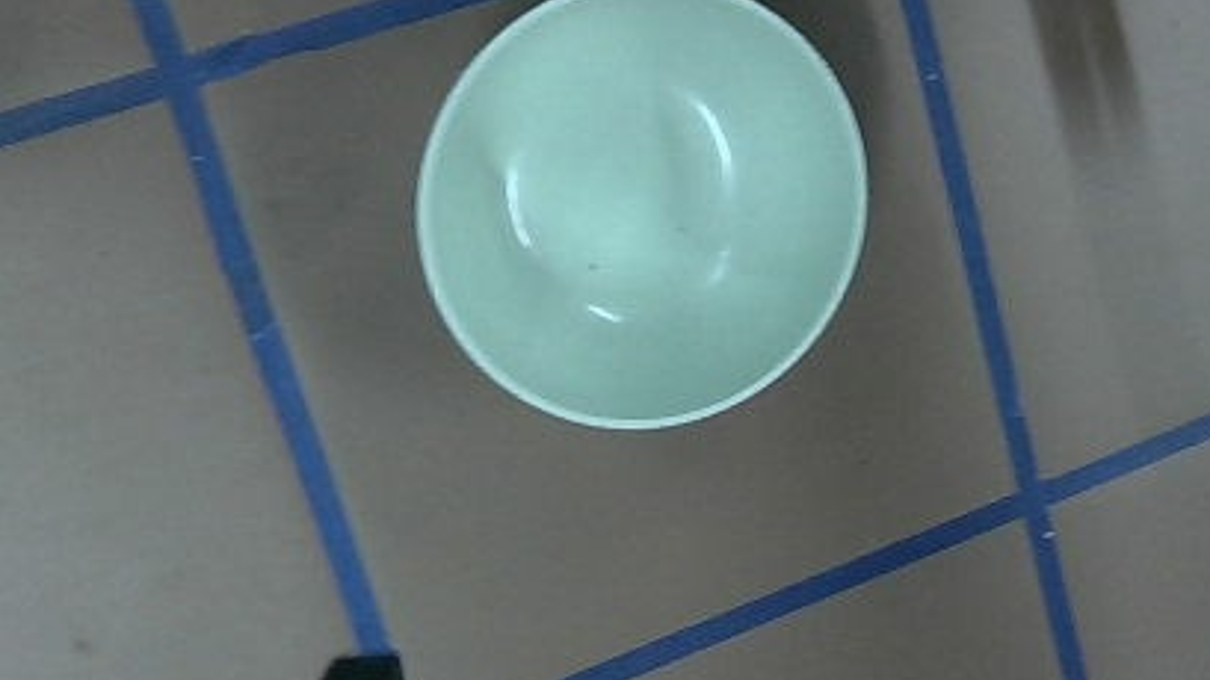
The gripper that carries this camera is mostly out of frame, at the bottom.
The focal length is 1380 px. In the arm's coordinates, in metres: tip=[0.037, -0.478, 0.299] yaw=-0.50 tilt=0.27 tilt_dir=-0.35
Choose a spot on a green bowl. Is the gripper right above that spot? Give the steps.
Green bowl: pixel (643, 164)
Going straight down, the gripper lands at: (520, 307)
Error right in the picture: about 0.043 m
Error up in the picture: about 0.043 m
Picture right, in the arm's axes = (cos(yaw), sin(yaw)) = (cos(-0.50), sin(-0.50)) = (0.878, -0.479)
Picture up, in the arm's axes = (-sin(yaw), cos(yaw)) = (0.479, 0.878)
Move = error right * picture right + error up * picture up = 0.043 * (0.878, -0.479) + 0.043 * (0.479, 0.878) = (0.058, 0.017) m
New position = tip + move = (0.037, -0.478) + (0.058, 0.017) = (0.095, -0.461) m
Distance to move = sqrt(0.058^2 + 0.017^2) = 0.060 m
Lined up (within 0.02 m)? 0.060 >= 0.02, so no
